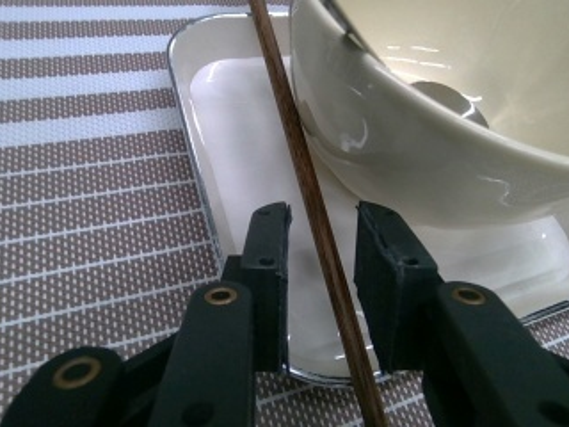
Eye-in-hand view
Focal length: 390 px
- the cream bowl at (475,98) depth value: 168mm
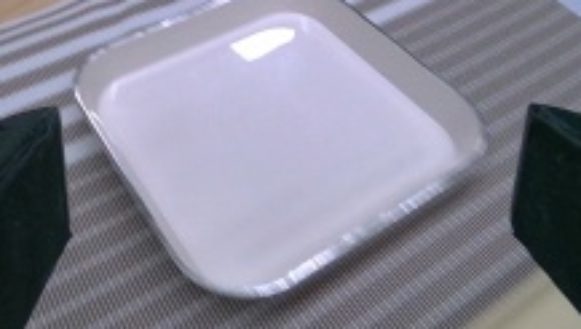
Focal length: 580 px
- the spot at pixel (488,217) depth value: 256mm
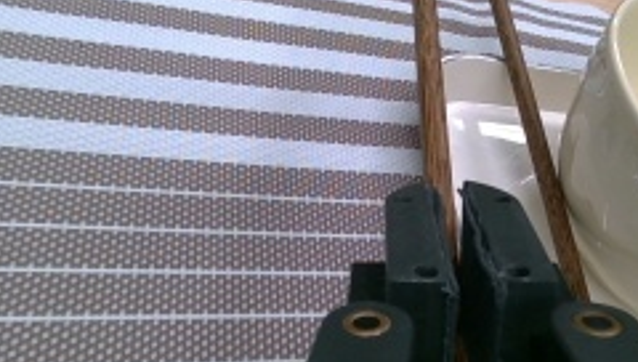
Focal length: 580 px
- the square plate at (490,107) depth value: 223mm
